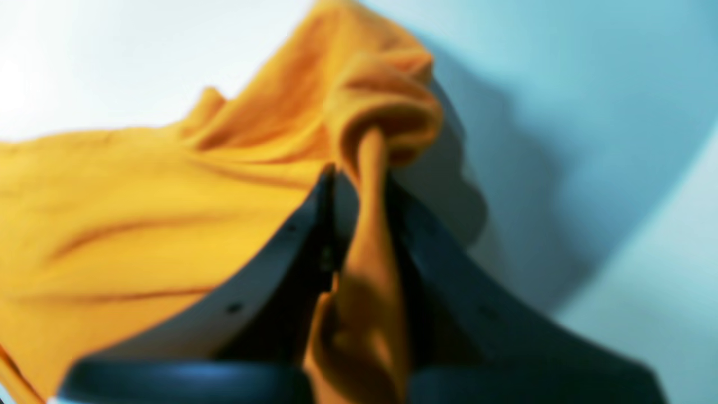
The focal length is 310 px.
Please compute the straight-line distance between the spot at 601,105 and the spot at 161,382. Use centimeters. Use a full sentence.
The distance of the spot at 601,105 from the spot at 161,382 is about 14.5 cm.

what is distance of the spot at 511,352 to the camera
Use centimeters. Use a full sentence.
Along the camera's viewing axis, the spot at 511,352 is 4.8 cm out.

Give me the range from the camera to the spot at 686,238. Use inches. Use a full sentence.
Seen from the camera, the spot at 686,238 lies at a depth of 4.0 in.

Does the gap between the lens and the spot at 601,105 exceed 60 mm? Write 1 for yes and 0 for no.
1

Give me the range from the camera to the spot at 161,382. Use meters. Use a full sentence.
The spot at 161,382 sits 0.037 m from the camera.

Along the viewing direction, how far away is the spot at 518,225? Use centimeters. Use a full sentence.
The depth of the spot at 518,225 is 12.0 cm.

